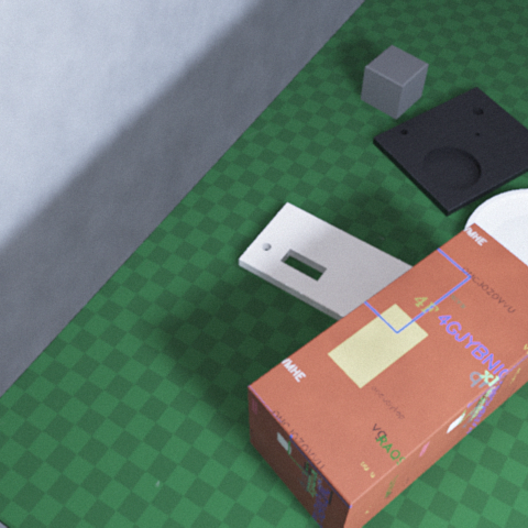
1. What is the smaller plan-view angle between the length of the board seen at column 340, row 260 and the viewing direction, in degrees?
56
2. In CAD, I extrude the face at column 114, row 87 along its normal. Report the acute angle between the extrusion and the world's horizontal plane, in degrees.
0
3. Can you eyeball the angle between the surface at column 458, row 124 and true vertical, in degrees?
90
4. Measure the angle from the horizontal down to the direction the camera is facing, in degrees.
55
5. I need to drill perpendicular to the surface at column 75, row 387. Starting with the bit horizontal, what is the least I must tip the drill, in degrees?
90
